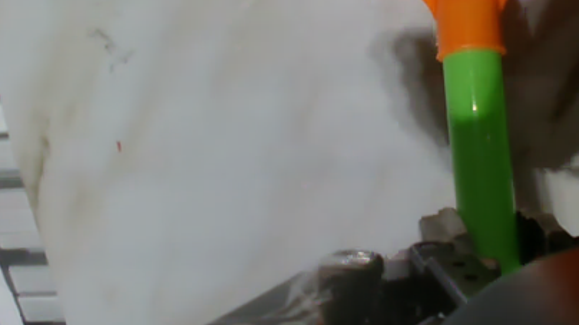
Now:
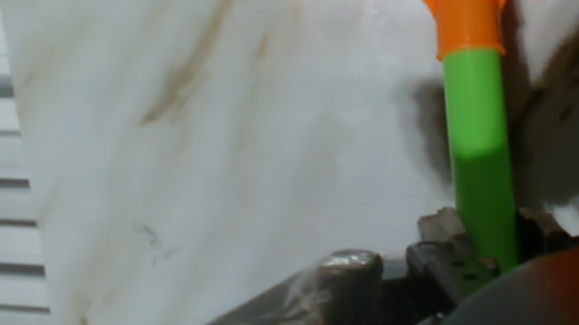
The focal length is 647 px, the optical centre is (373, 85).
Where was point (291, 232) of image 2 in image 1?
[250, 47]
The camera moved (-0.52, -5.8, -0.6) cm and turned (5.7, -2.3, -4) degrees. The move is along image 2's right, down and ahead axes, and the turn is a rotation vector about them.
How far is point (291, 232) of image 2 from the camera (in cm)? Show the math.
Same point in image 1: (250, 47)
Lens distortion: small
With the camera's turn undone = (250, 47) rotated by (-5.7, 2.3, 4) degrees = (278, 104)
Shift in y = 104 - 232 = -128 px
Pixels from centre = 104 - 85 = 19 px
Depth = (focal length × move down - pixels from centre × move ahead) / shift = (647 × (-5.8) - 19 × (-0.6)) / (-128) = (-3752.6 - (-11.4)) / (-128) = -3741.2 / (-128) = 29.2 cm
